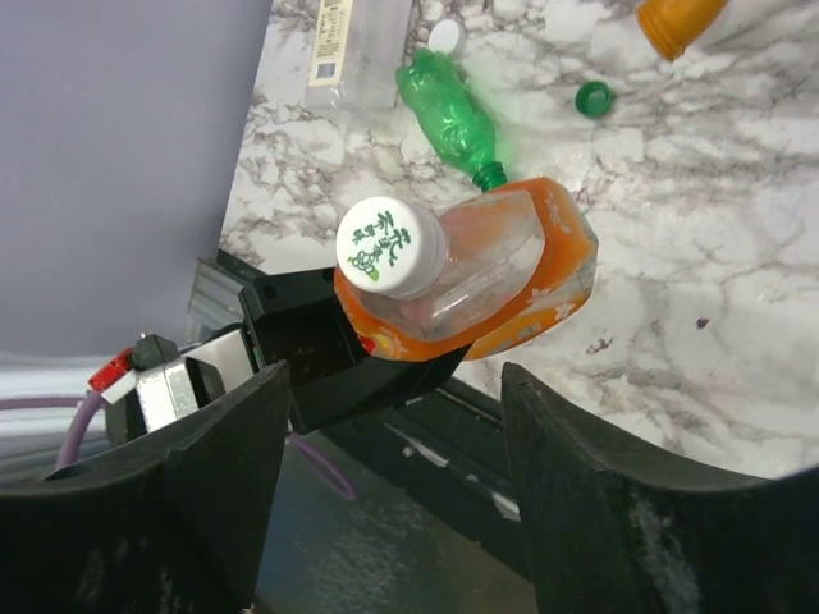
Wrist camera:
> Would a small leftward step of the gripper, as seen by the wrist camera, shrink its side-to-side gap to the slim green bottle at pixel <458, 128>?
no
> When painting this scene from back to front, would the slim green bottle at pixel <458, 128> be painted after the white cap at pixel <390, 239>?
no
